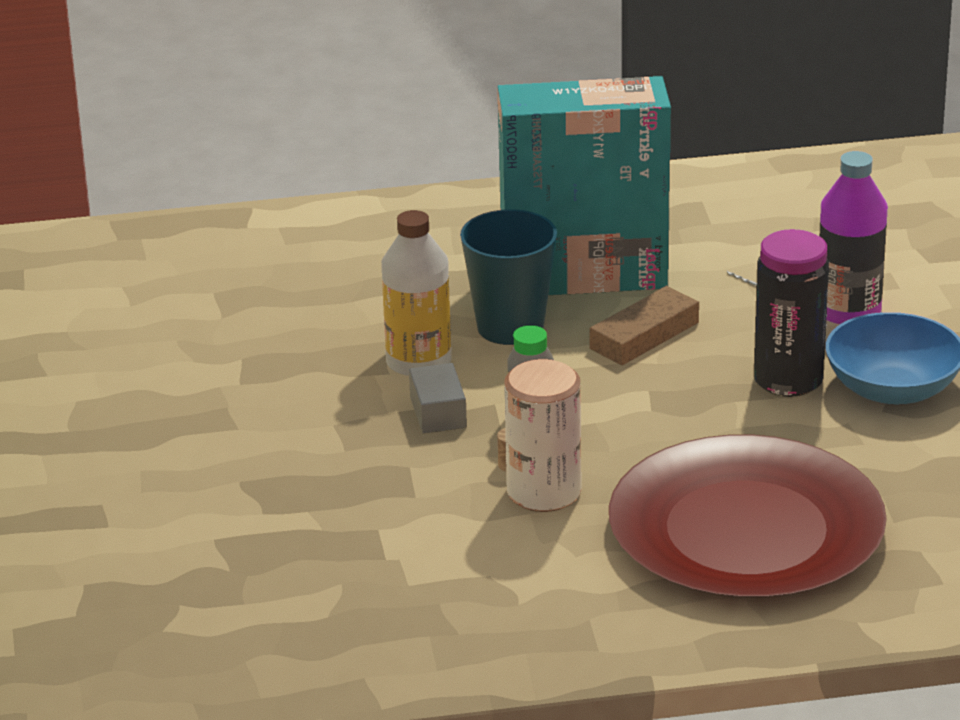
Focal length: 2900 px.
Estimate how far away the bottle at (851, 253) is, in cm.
286.5
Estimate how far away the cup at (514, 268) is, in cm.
285.1
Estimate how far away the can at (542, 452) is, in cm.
255.4
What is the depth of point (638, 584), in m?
2.460
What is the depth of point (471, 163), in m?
4.814
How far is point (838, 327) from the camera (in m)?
2.719
